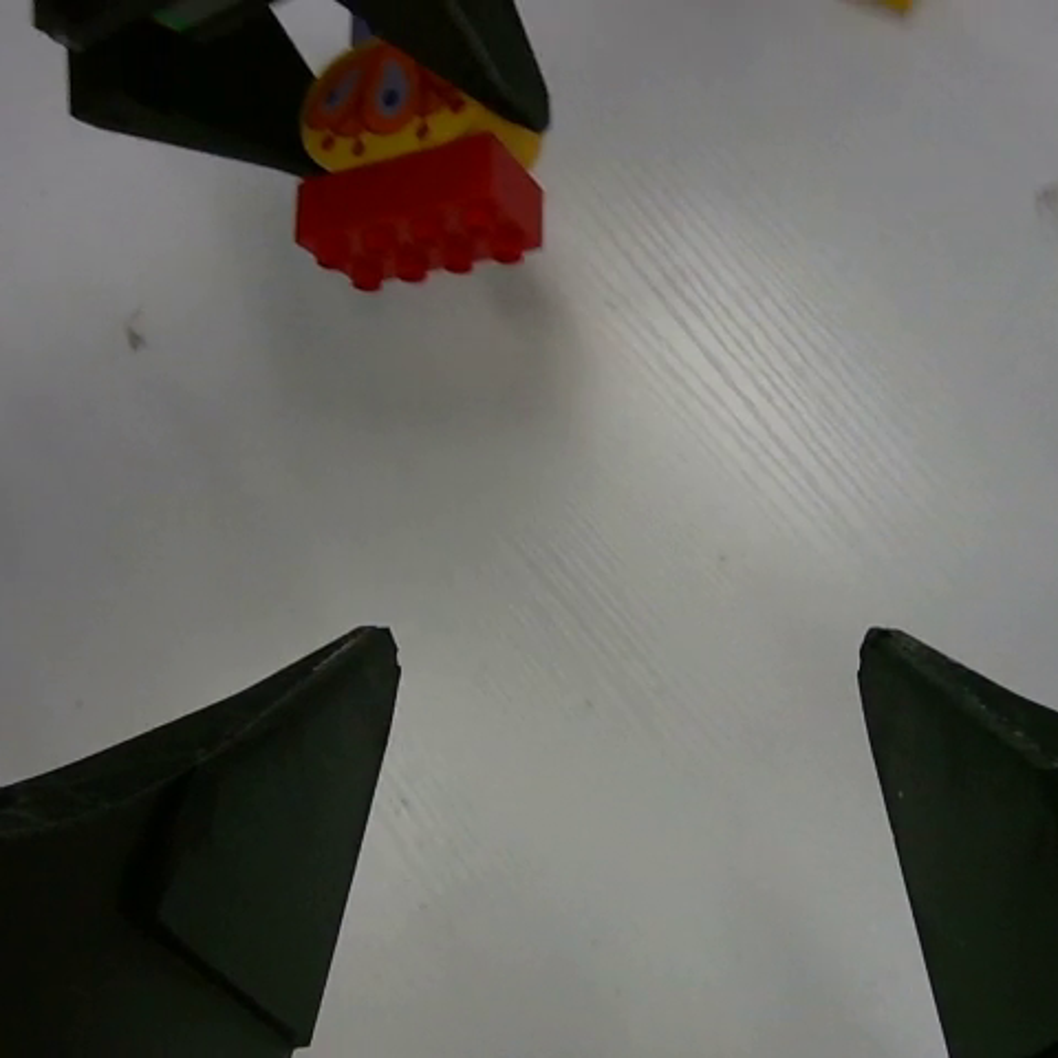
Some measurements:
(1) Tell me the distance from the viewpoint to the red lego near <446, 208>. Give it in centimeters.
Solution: 23.1 centimeters
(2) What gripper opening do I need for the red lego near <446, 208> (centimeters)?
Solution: 3.1 centimeters
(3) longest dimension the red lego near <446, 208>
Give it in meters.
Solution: 0.070 meters
